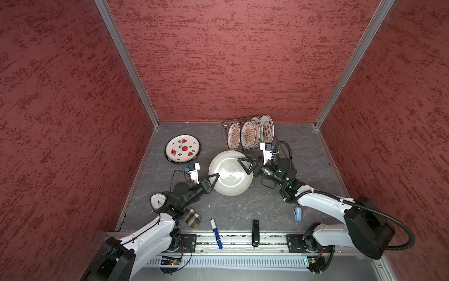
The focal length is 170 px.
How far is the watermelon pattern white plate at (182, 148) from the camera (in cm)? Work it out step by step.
Real size ≈ 23.1 cm
Edges: (164, 148), (200, 148)
Size in the image = 200 − 164 = 36 px
Distance = focal length × real size ÷ size in the image = 170 × 23.1 ÷ 36 = 109.1 cm
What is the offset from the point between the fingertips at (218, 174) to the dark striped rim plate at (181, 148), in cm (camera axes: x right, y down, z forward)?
-25.7, -10.4, 29.1
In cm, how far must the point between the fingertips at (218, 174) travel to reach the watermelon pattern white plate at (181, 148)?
40.2
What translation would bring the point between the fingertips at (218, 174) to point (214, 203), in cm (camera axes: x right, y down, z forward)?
-2.6, 16.5, 8.1
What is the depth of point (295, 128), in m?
1.225
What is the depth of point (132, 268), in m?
0.439
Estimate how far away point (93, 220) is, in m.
0.695
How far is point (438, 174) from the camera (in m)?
0.552
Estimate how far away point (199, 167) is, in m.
0.748
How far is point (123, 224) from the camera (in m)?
0.813
